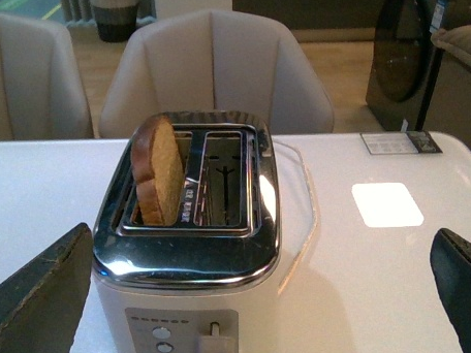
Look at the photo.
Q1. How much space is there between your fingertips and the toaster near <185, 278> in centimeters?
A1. 20.1

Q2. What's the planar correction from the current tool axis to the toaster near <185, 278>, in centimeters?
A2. 3.8 to the left; 15.2 down

